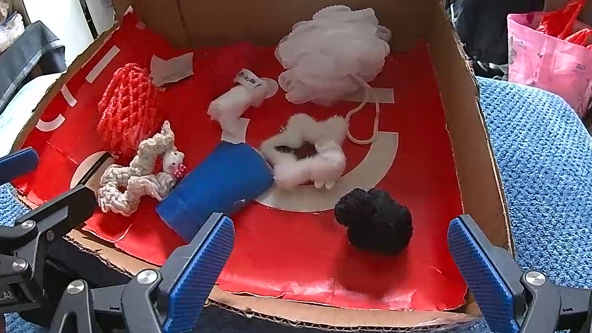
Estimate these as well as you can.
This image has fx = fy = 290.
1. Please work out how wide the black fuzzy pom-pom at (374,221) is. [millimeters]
Just about 45mm.
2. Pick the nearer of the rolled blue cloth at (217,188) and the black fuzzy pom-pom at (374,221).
The closer one is the black fuzzy pom-pom.
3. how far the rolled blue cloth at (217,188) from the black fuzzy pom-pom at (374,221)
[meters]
Around 0.10m, point to point.
